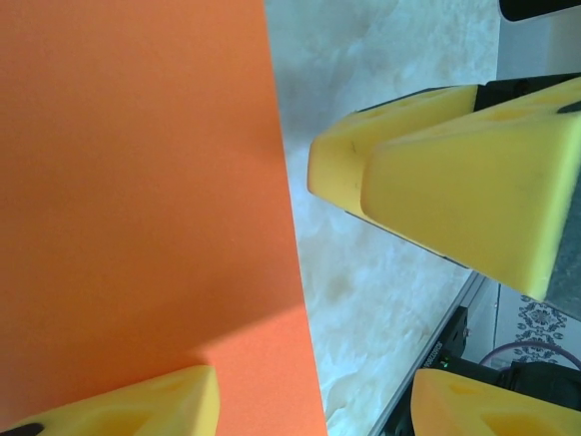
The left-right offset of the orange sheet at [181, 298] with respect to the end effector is 0.030 m to the left.
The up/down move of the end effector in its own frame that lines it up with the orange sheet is 0.023 m up.
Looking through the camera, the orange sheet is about 0.086 m away.
